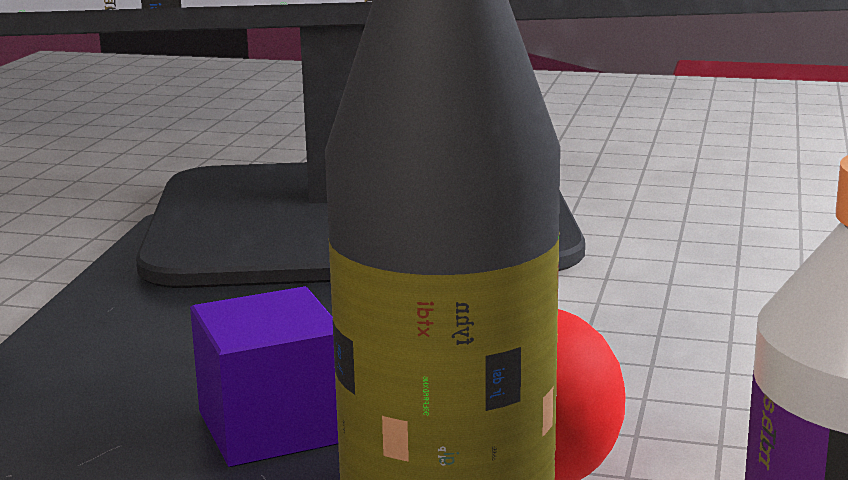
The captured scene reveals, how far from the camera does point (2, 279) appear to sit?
629 mm

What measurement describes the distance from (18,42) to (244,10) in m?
3.987

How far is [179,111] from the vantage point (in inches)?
36.60

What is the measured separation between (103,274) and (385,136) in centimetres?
35.7

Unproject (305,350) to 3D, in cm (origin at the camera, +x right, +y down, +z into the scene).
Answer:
(-4.1, 3.8, 44.7)

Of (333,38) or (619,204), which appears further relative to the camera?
(619,204)

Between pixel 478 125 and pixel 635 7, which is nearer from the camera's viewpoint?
pixel 478 125

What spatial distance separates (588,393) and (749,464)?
3.07 inches

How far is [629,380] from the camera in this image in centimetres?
51.4

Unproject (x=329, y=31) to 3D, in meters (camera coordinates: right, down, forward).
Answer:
(-0.048, -0.107, 0.660)

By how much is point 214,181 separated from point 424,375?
435 millimetres

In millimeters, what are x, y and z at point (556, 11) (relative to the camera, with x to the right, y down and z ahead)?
(67, -116, 654)

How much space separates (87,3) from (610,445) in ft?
1.197

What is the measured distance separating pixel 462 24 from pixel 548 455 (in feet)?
0.391

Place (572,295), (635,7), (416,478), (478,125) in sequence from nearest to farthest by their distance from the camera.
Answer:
(478,125) → (416,478) → (572,295) → (635,7)

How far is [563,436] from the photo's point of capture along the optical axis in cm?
40.2

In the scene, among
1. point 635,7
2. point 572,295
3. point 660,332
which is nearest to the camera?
point 660,332

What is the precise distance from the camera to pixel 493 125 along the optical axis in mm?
303

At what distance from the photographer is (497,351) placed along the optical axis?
0.319 m

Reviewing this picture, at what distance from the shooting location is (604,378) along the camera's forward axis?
16.18 inches

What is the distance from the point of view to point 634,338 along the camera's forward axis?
55.1 cm

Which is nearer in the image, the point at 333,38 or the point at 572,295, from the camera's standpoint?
the point at 572,295

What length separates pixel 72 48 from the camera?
13.991 feet
